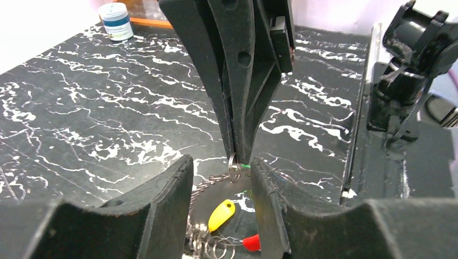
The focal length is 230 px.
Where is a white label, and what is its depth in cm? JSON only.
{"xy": [120, 32], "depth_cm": 57.2}
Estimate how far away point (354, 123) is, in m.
0.375
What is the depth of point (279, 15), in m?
0.153
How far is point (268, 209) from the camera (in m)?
0.089
